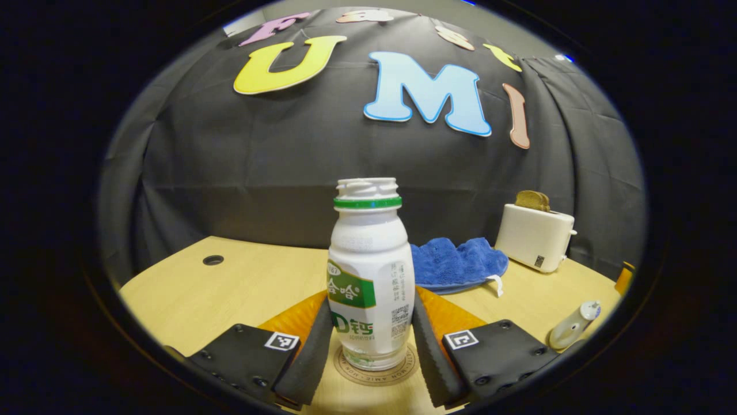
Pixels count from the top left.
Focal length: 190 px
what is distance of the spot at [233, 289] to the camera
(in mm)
232 millimetres
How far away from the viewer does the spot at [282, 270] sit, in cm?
33.5 centimetres
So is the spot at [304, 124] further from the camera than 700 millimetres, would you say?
no
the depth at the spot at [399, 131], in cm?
42.4 centimetres
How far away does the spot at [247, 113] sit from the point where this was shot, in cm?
37.3 centimetres
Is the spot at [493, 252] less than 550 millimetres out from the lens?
yes
